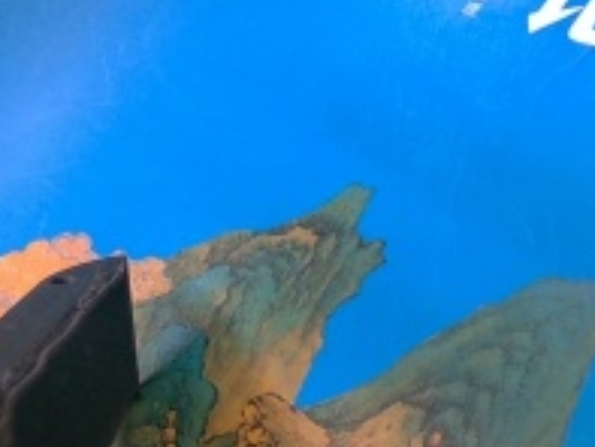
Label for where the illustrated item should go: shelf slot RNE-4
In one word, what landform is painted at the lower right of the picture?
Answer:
Mountain
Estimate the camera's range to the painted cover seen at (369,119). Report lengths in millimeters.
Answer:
Depth: 100mm.
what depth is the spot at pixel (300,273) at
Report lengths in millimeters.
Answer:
96mm or so.
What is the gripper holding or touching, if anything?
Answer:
Nothing that can be seen
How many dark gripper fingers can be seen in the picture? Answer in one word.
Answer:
One
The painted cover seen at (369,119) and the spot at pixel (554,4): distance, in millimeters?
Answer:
The distance is about 31mm.
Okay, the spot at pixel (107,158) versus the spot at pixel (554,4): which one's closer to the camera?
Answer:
Closer: the spot at pixel (554,4)
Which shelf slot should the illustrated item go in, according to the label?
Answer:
The illustrated item should go in shelf slot RNE-4.
